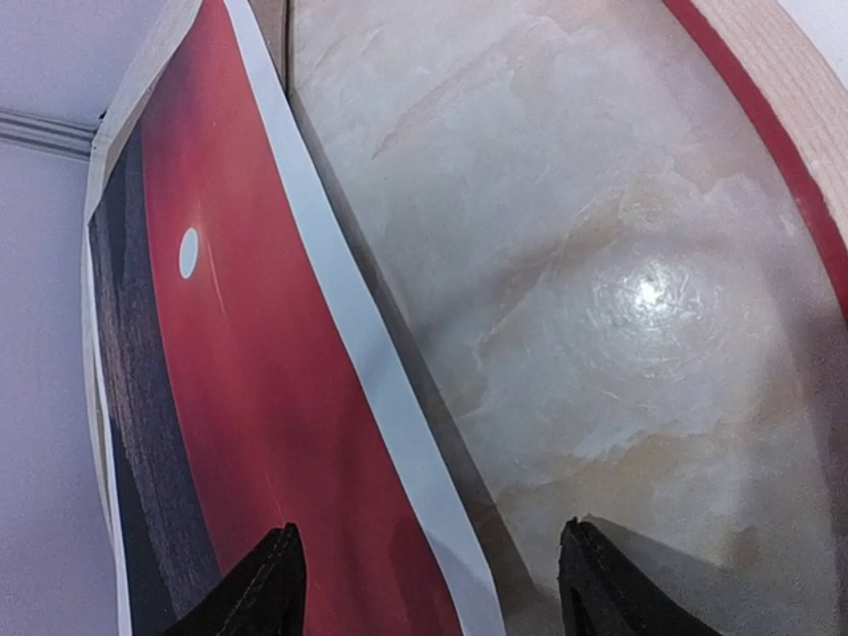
Question: Is the fingertip distance to the white strip at column 395, row 410 shorter than 2.1 centimeters?
[A] Yes
[B] No
Answer: B

